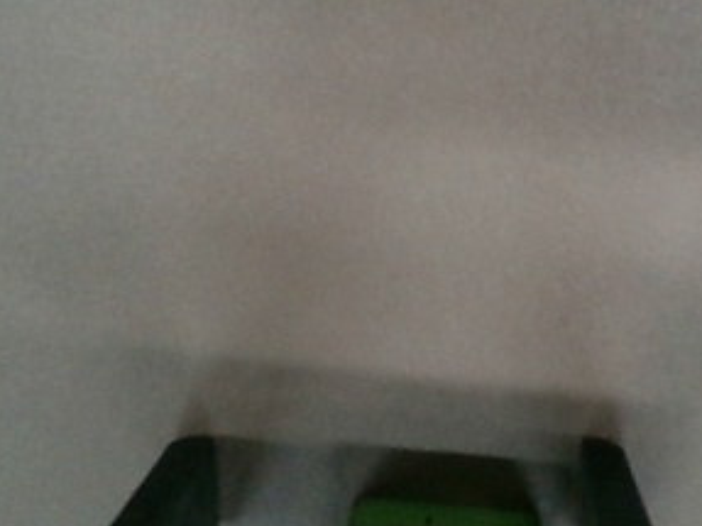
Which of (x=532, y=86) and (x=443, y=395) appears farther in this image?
(x=443, y=395)

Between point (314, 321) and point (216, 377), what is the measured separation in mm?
19

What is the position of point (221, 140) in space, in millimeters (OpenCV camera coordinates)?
(-18, -18, 139)

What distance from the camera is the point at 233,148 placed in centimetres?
13.9

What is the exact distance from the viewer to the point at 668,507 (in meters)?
0.154

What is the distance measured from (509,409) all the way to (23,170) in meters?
0.082

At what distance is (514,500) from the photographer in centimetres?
15.7

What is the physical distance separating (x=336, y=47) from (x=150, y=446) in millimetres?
72

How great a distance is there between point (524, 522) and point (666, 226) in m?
0.054

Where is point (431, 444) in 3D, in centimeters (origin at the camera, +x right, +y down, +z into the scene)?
(1.3, 2.9, 15.5)

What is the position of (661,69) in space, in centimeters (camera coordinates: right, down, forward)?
(4.3, -2.7, 12.7)

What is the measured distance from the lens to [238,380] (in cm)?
15.4

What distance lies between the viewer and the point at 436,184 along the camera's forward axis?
138mm

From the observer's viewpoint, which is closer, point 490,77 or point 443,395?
point 490,77

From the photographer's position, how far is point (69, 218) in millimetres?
146

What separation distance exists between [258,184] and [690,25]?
0.066m

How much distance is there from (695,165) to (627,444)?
47 mm

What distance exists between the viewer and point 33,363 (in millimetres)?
157

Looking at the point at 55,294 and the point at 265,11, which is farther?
the point at 55,294

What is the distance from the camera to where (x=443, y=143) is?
13.5 cm

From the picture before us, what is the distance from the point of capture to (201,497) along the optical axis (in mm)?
158
